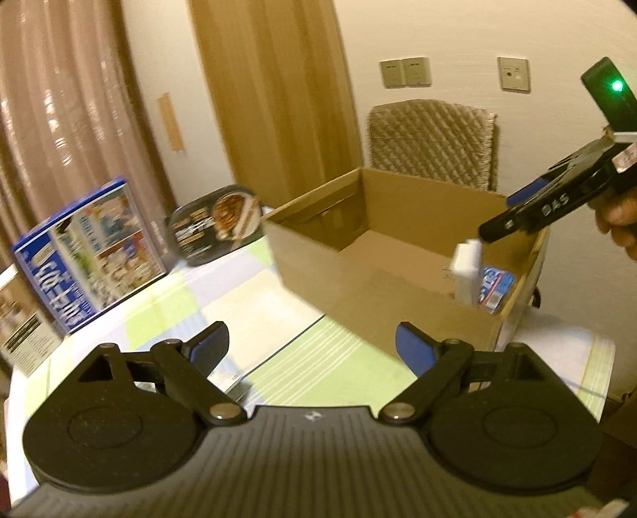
- Depth of the spot at pixel (125, 395) from the viewer?
[A] 35 mm
[B] 22 mm
[C] 56 mm
- C
- Work out how far the spot at pixel (95, 166) is from the camera's viewpoint.
[A] 1477 mm
[B] 1038 mm
- B
- The spot at pixel (324, 187) is how far from the spot at pixel (206, 353)?
[A] 395 mm
[B] 630 mm
- A
- what depth is the spot at pixel (389, 19) at
[A] 287 mm
[B] 600 mm
- B
- Could you tell me how far apart the spot at pixel (95, 166) and the spot at pixel (389, 19) really are?
[A] 3101 mm
[B] 2024 mm
[C] 1321 mm
- C
- Length of the straight line joining the spot at pixel (100, 108) and the spot at pixel (419, 292)?
[A] 5227 mm
[B] 2693 mm
[C] 1388 mm
[D] 10143 mm
- C
